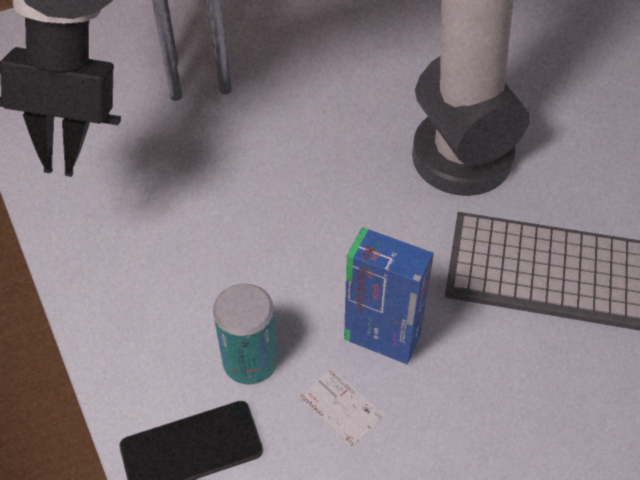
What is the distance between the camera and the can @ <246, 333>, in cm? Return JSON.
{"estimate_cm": 98.3}

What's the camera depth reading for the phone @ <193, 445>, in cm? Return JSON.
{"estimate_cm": 102.7}

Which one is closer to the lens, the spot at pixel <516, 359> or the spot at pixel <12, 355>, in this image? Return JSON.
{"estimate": "spot at pixel <516, 359>"}

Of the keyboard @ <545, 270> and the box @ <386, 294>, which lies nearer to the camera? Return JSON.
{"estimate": "box"}

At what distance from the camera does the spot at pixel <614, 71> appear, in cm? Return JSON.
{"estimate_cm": 138.2}

